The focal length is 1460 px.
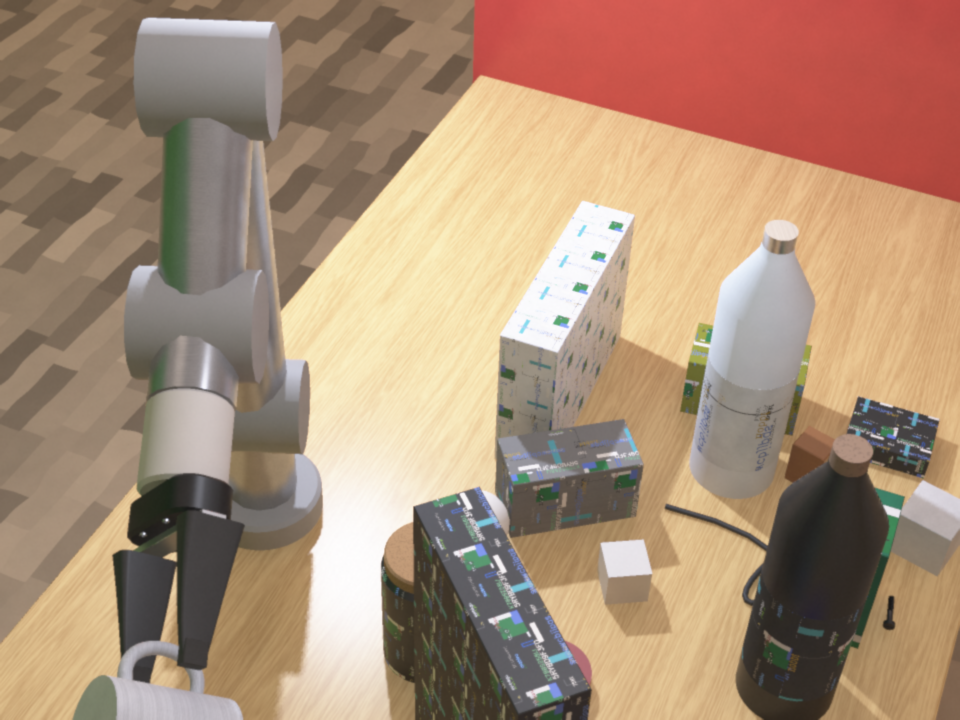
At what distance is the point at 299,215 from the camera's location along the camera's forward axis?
3085 millimetres

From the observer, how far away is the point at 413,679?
1301mm

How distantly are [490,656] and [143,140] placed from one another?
2.515m

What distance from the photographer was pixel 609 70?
1952 mm

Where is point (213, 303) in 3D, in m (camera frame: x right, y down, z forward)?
(-0.199, -0.042, 1.091)

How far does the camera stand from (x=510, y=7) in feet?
6.415

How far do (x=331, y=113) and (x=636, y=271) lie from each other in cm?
177.0

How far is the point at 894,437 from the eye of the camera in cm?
151.5

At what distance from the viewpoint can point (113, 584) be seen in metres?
1.384

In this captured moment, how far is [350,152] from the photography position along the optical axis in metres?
3.256

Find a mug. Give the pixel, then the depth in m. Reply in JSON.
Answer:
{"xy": [151, 698], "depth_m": 0.958}

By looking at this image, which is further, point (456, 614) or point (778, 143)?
point (778, 143)

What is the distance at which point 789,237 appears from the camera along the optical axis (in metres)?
1.294

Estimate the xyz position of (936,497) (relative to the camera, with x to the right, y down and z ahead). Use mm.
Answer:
(443, 133, 1417)

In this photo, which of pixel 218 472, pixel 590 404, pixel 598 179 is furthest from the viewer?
pixel 598 179

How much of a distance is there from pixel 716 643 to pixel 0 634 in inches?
53.55

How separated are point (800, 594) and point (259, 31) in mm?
606

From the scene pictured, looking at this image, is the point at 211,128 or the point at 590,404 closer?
the point at 211,128
